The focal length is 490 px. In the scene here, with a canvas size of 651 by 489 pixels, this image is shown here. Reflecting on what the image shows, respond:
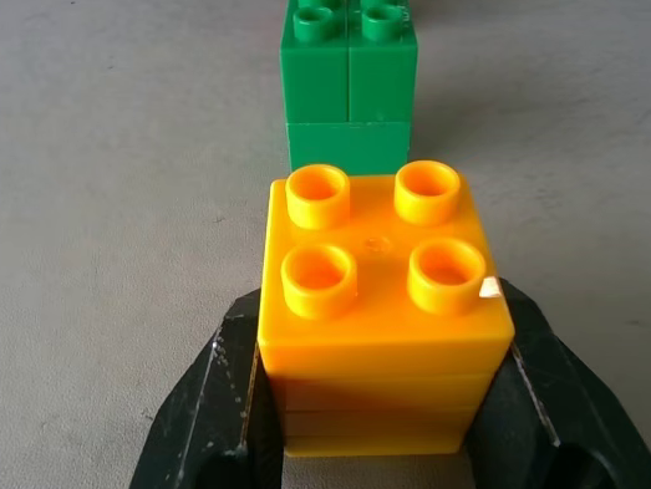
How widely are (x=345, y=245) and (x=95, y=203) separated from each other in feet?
0.286

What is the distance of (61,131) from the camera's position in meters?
0.156

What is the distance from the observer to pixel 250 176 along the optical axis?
13.7 centimetres

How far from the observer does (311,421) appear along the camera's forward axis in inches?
3.12

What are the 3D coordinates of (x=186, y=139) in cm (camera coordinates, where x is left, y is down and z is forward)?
(4.2, -3.2, 15.0)

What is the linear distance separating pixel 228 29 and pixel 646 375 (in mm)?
188

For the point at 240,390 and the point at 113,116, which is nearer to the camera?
the point at 240,390

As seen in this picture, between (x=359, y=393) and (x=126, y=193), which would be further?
(x=126, y=193)

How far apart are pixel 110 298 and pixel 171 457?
0.195 feet

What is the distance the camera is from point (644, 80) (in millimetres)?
162

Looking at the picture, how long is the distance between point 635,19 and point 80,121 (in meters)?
0.207

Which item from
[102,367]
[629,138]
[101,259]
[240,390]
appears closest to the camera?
[240,390]

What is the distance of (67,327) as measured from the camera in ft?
0.341

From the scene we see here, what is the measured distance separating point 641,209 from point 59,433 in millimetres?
140

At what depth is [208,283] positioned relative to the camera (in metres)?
0.110

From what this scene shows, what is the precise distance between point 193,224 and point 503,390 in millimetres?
85

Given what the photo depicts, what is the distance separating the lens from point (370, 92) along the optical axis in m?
0.116

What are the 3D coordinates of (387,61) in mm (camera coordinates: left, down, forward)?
(-14, -40, 110)

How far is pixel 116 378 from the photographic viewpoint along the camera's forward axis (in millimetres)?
95

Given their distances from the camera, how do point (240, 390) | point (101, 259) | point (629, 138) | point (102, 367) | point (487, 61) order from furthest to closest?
point (487, 61) → point (629, 138) → point (101, 259) → point (102, 367) → point (240, 390)

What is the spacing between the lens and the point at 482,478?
73 mm

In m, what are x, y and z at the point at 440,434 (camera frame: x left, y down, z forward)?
(-0.018, 0.031, 0.078)

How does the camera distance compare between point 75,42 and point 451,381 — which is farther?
point 75,42
